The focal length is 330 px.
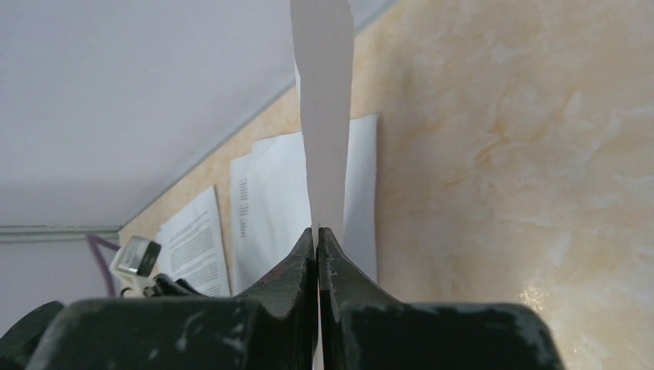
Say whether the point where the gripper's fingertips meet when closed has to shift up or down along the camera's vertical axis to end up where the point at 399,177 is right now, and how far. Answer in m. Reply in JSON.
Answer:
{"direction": "up", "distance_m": 0.029}

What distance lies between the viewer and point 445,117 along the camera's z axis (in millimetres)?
282

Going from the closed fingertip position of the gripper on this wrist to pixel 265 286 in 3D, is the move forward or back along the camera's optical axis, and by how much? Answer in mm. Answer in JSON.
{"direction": "back", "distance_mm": 65}

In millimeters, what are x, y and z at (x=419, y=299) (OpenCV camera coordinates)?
(79, 96, 284)

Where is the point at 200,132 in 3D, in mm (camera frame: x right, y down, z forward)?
(-194, -85, 510)

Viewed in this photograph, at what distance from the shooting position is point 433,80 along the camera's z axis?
0.958 feet

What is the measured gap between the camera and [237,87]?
0.427m

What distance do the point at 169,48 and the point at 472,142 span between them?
0.312 metres

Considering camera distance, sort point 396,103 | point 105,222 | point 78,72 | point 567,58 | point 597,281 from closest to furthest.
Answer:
point 597,281
point 567,58
point 396,103
point 78,72
point 105,222

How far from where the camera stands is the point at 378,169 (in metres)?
0.322

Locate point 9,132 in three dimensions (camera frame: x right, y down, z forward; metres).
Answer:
(-0.405, -0.070, 0.421)

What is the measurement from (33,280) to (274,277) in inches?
36.51

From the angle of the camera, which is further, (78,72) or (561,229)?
(78,72)

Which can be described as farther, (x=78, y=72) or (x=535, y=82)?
(x=78, y=72)

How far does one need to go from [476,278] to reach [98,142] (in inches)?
20.61

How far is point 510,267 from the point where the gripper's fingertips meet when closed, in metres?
0.168

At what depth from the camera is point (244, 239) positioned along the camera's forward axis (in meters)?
0.459

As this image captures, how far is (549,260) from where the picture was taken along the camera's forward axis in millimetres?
224

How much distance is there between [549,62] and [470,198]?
4.38 inches

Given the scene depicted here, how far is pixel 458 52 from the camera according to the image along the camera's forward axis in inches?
11.01

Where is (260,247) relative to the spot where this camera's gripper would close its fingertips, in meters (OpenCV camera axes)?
(-0.083, 0.057, 0.285)

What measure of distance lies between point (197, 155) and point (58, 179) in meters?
0.244

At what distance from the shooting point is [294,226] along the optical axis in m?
0.393

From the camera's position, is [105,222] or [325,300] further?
[105,222]

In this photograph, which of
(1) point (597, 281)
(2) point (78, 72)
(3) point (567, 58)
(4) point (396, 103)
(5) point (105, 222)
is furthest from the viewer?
(5) point (105, 222)

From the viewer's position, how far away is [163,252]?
24.94 inches

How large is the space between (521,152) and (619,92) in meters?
0.064
